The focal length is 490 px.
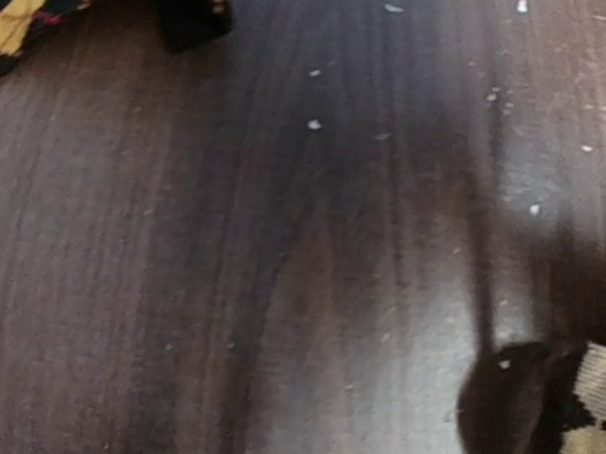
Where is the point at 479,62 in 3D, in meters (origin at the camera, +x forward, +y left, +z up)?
(0.189, -0.073, 0.070)

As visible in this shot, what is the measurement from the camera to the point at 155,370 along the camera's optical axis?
0.145m

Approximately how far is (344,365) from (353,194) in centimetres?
5.8

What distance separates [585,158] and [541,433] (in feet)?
0.385

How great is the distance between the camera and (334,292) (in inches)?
6.22

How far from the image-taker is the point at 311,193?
0.165 meters

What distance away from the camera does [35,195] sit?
0.153 metres

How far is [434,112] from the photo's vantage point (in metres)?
0.180

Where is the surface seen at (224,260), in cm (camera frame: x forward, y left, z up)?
(15.6, 2.5, -1.1)

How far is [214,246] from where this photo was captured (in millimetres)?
157

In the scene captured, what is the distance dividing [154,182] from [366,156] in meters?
0.075

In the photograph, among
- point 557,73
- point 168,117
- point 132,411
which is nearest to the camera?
point 132,411

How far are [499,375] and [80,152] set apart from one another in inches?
6.59

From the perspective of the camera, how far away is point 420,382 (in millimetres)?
154

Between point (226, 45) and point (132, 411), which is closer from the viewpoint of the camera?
point (132, 411)

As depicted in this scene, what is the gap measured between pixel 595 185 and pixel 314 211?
0.402ft

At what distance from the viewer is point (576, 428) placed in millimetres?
148

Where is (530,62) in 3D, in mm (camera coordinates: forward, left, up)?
(193, -100, 75)

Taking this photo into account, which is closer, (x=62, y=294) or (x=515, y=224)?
(x=62, y=294)

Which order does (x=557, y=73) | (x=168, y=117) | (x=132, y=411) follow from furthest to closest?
1. (x=557, y=73)
2. (x=168, y=117)
3. (x=132, y=411)

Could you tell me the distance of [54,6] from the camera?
14.0cm

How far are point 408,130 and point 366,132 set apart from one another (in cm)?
1.6

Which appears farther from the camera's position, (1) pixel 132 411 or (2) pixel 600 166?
(2) pixel 600 166
